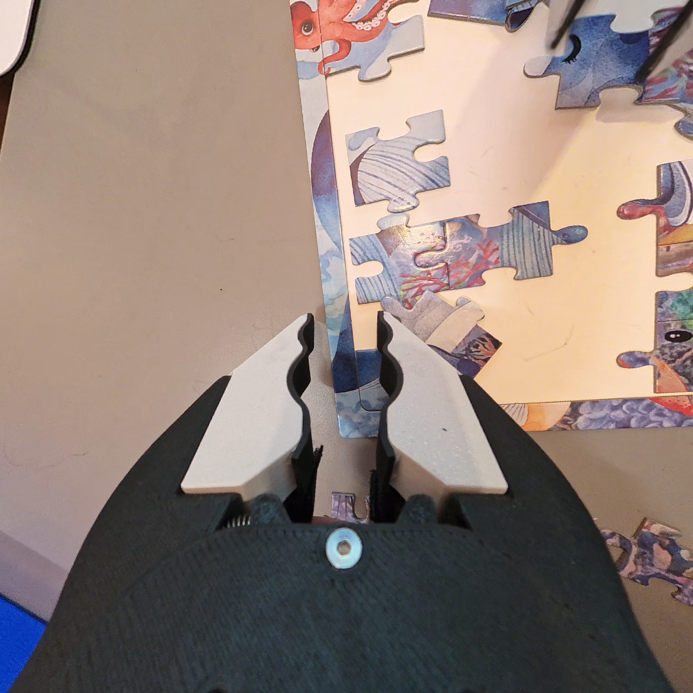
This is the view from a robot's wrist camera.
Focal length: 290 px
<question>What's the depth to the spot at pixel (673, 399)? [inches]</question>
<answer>5.4</answer>
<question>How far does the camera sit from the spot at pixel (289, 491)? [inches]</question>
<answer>2.9</answer>
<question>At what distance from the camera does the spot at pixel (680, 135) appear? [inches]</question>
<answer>4.9</answer>
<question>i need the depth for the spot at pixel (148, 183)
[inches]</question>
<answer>6.5</answer>
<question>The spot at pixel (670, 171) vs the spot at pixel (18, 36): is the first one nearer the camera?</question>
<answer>Yes.</answer>
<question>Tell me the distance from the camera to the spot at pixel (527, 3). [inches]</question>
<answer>4.9</answer>
